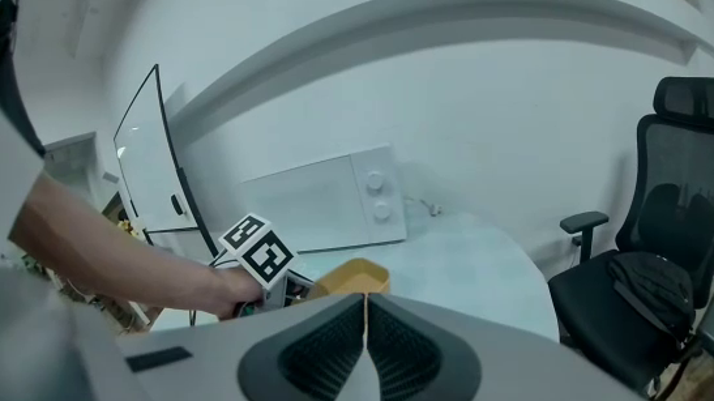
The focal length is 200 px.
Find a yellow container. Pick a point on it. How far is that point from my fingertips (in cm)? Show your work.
Where the fingertips would meet: pixel (359, 293), depth ≈ 10.7 cm
Yellow container: pixel (359, 276), depth ≈ 40.3 cm
Ahead = object depth - fingertip depth = 40.3 - 10.7 = 29.6 cm
Right of the fingertips ≈ -2.0 cm
Down from the fingertips ≈ 10.7 cm
Straight-line distance = sqrt(ahead^2 + right^2 + down^2) = sqrt(29.6^2 + (-2.0)^2 + 10.7^2) = 31.5 cm
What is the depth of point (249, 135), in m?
0.888
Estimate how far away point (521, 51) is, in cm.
52.3
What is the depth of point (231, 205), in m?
1.087
